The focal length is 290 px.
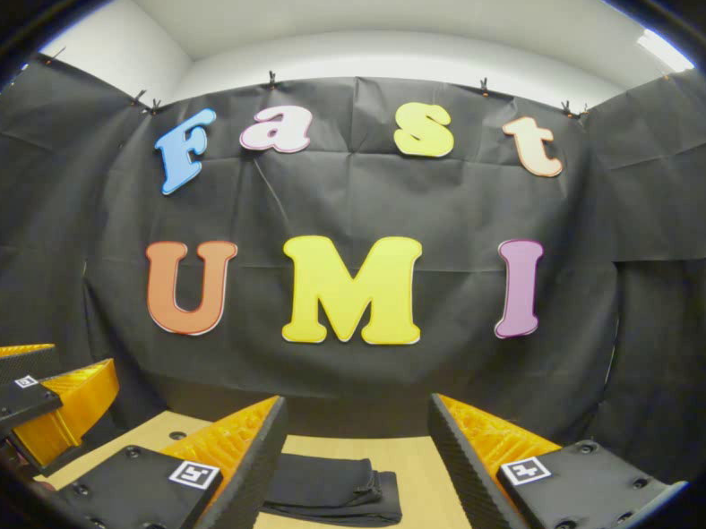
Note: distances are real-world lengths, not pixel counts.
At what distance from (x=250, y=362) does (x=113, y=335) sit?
1.883 ft

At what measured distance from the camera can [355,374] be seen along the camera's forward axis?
715 millimetres

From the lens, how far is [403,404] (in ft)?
2.31

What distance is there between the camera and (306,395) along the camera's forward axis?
713 millimetres

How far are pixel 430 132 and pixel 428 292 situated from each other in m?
0.61

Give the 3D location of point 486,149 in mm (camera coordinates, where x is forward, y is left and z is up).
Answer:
(820, -445, 444)

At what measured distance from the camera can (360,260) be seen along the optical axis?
2.576 ft

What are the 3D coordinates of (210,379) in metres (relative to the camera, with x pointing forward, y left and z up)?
(0.724, 0.432, -0.388)

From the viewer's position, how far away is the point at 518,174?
0.79 metres

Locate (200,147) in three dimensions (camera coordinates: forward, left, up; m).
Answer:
(0.905, 0.581, 0.521)

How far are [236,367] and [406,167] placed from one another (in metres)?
0.84

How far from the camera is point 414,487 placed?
440 millimetres

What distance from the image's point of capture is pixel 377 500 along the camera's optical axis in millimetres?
362

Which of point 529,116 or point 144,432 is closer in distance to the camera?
point 144,432

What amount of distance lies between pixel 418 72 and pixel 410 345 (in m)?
1.20

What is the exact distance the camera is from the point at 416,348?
0.72 m

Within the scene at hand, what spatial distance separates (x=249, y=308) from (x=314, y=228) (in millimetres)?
319

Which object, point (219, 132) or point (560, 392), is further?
point (219, 132)

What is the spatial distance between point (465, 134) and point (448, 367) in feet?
2.79

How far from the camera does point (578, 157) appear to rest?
0.75 metres
